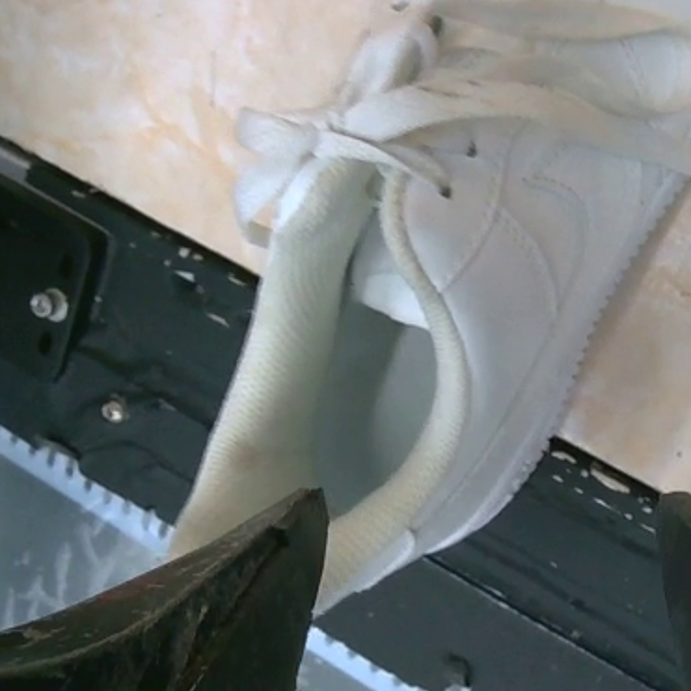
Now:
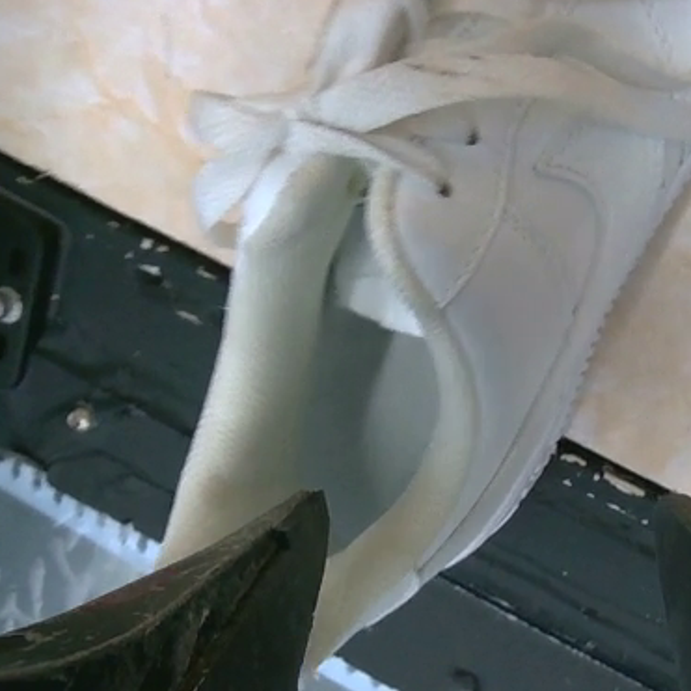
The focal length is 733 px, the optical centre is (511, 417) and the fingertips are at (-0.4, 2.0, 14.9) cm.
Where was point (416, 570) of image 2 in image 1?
[410, 532]
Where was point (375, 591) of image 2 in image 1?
[371, 553]
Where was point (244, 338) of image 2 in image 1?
[273, 317]
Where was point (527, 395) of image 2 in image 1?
[517, 383]
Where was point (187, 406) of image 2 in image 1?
[211, 401]
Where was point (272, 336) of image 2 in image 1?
[297, 319]
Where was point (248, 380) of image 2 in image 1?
[274, 357]
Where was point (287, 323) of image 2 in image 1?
[310, 308]
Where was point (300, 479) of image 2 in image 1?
[312, 461]
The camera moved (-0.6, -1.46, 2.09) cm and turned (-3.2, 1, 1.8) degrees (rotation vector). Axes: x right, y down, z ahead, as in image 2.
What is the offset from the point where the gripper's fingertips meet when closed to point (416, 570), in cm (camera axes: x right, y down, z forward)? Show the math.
In image 1: (410, 532)
Lens distortion: small
Corrected for the turn = (410, 532) rotated by (3.2, -1, -1.8) degrees = (401, 494)
Shift in y = 494 − 570 = -76 px
Pixels from centre = 494 − 417 = 77 px
Depth = (focal length × move down − pixels from centre × move ahead) ÷ shift = (733 × (-1.46) − 77 × 2.09) ÷ (-76) = (-1070.18 − 160.93) ÷ (-76) = -1231.11 ÷ (-76) = 16.2 cm
Right of the camera = (x − centre x) × depth ÷ focal length = (416 − 511) × 16.2 ÷ 733 = -2.1 cm
Down from the camera = (y − centre y) × depth ÷ focal length = (570 − 417) × 16.2 ÷ 733 = 3.4 cm
From the fingertips = (right, down, depth) − fingertips = (-2.1, 3.4, 16.2) − (-0.4, 2.0, 14.9) = (-1.7, 1.4, 1.3) cm
Between the fingers? no
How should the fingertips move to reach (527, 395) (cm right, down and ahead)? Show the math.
In image 1: (517, 383)
Lens distortion: small
Corrected for the turn = (517, 383) rotated by (3.2, -1, -1.8) degrees = (502, 342)
Shift in y = 342 − 395 = -53 px
Pixels from centre = 342 − 417 = -75 px
Depth = (focal length × move down − pixels from centre × move ahead) ÷ shift = (733 × (-1.46) − (-75) × 2.09) ÷ (-53) = (-1070.18 − (-156.75)) ÷ (-53) = -913.43 ÷ (-53) = 17.2 cm
Right of the camera = (x − centre x) × depth ÷ focal length = (527 − 511) × 17.2 ÷ 733 = 0.4 cm
Down from the camera = (y − centre y) × depth ÷ focal length = (395 − 417) × 17.2 ÷ 733 = -0.5 cm
From the fingertips = (right, down, depth) − fingertips = (0.4, -0.5, 17.2) − (-0.4, 2.0, 14.9) = (0.8, -2.5, 2.3) cm
Between the fingers? no
